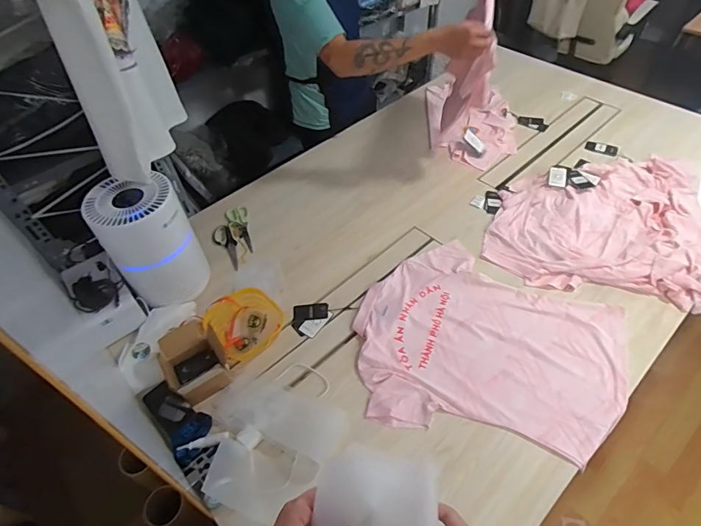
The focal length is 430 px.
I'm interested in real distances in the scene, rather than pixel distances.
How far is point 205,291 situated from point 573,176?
45.61 inches

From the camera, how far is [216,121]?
233.9 cm

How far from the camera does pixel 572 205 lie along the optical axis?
1266 mm

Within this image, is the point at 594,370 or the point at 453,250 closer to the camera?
the point at 594,370

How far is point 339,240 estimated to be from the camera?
1253 mm

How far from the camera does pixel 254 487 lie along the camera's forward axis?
2.740ft

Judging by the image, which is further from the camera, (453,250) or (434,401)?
(453,250)

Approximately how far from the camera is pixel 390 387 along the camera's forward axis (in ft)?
3.149

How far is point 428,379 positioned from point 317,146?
3.105 ft

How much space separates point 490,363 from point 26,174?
1107mm

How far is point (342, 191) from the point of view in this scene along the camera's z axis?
1384 mm

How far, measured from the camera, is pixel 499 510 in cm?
79.9

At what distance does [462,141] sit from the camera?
1.512 meters

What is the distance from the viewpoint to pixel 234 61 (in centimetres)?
216.3

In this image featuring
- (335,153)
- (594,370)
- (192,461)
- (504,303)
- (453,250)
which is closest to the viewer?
(192,461)

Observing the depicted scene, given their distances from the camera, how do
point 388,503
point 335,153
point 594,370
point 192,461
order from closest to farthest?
1. point 388,503
2. point 192,461
3. point 594,370
4. point 335,153

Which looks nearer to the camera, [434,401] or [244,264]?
[434,401]

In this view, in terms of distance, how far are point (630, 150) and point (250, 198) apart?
1.305m

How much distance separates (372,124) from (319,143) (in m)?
0.247

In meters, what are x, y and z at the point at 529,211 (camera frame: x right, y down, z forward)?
(0.535, -0.155, 1.281)

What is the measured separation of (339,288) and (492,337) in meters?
0.406

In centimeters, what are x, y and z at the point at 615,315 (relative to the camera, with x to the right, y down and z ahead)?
(63.9, 12.7, 103.8)

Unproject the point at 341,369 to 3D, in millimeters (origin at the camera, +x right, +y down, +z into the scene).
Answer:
(-21, 248, 1001)
